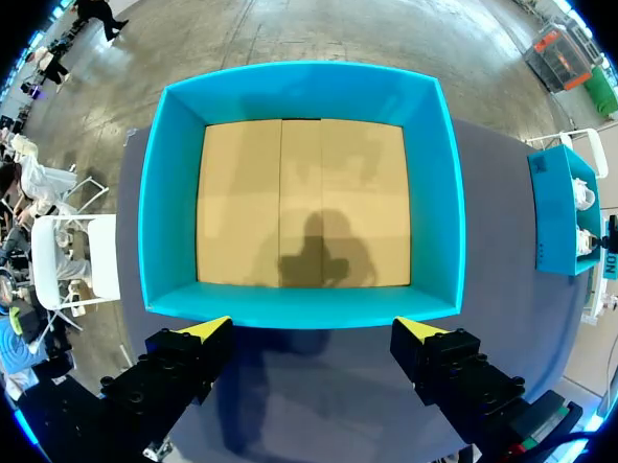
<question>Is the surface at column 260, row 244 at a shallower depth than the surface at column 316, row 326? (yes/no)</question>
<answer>No</answer>
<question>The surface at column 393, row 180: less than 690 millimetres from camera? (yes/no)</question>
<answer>Yes</answer>
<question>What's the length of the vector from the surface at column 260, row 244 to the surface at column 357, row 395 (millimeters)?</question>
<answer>Roughly 340 millimetres</answer>
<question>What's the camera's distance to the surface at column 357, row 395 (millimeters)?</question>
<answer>Roughly 333 millimetres</answer>
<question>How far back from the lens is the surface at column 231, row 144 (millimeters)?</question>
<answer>Roughly 342 millimetres</answer>
